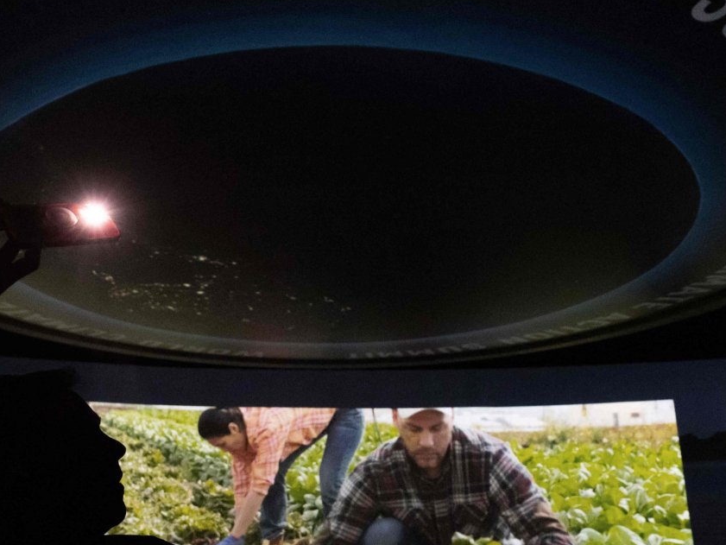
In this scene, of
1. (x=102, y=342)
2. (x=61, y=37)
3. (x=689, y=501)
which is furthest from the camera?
(x=689, y=501)

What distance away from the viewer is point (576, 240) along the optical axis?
10793 millimetres

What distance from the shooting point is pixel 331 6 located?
6.93m

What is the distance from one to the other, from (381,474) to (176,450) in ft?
14.4

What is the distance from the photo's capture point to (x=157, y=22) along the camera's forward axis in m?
6.92

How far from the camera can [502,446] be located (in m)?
19.2

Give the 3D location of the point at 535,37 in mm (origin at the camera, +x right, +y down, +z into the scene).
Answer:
(1402, -1913, 7266)

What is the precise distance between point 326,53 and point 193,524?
520 inches

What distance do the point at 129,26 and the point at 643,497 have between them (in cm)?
1550

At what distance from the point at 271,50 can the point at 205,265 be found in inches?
170

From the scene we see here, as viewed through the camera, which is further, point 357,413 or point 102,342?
point 357,413

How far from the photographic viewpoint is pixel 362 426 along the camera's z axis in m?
19.2

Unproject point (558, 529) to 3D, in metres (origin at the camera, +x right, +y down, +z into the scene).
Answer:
(4.01, 5.31, 18.43)

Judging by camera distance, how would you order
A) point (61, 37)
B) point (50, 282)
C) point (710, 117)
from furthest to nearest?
1. point (50, 282)
2. point (710, 117)
3. point (61, 37)

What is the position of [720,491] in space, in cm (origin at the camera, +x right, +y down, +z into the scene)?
(742, 455, 1871)

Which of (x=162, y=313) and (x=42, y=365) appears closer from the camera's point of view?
(x=162, y=313)

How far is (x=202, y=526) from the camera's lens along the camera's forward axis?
719 inches

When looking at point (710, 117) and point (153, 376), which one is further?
point (153, 376)

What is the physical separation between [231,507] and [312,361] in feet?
13.4

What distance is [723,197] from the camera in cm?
984

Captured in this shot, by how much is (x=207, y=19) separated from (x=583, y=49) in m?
3.08

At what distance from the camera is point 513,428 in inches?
759

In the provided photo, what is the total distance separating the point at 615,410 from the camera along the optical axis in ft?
63.2
